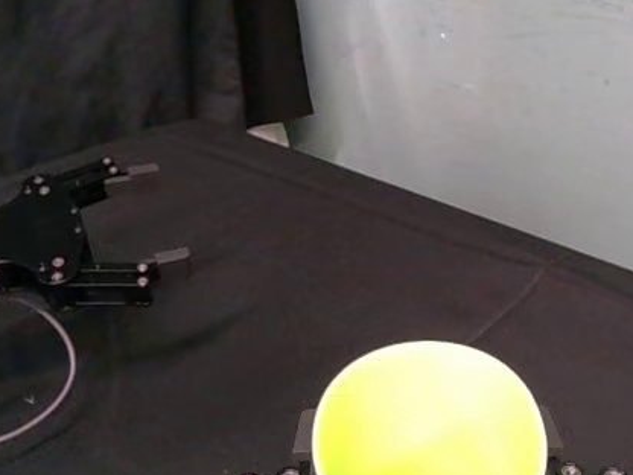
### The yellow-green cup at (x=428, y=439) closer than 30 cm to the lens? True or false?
true

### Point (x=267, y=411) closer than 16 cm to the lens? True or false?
false

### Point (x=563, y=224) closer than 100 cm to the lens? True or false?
true

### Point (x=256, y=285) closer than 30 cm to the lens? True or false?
false

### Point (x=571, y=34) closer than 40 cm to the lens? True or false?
false

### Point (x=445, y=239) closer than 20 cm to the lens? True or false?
false

